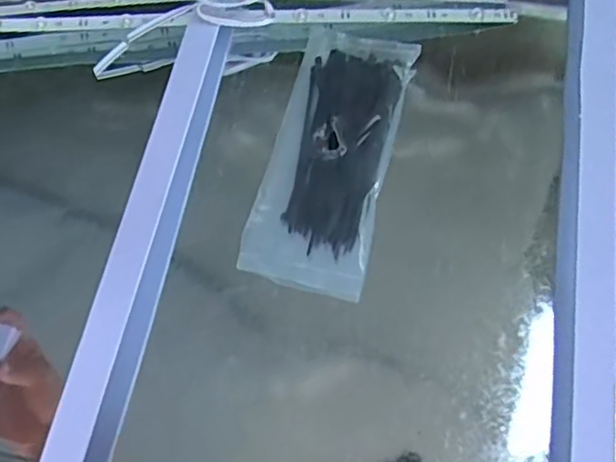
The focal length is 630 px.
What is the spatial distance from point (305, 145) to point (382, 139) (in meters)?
0.061

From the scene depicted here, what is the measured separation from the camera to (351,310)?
0.469 metres

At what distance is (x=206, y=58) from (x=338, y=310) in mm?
240

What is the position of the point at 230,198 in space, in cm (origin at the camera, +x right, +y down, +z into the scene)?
(-6.1, -2.6, 49.6)

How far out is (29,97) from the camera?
1.414 m

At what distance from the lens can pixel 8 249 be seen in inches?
60.97

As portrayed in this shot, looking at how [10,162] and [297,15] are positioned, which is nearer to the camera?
[297,15]

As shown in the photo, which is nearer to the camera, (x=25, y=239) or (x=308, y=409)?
(x=308, y=409)

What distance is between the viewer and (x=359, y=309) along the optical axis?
0.469 metres

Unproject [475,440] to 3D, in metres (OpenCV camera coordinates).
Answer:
(0.112, 0.141, 0.424)

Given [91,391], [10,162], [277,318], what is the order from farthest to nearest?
[10,162] > [277,318] > [91,391]

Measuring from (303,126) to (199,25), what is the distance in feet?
0.428

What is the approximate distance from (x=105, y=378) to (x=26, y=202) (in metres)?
1.215

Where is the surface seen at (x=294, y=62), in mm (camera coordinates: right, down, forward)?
(-12, -148, 551)

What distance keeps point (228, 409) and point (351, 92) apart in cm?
26.2

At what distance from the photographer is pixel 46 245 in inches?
60.82

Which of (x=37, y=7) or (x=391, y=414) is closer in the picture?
(x=391, y=414)

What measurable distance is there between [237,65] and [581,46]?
30.1 cm

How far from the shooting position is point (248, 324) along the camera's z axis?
1.540ft

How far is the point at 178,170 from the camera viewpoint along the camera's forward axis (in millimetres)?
496

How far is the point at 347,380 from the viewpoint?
45.3 centimetres

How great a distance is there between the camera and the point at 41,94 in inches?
55.65

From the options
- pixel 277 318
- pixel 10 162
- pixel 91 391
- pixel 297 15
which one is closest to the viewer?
pixel 91 391
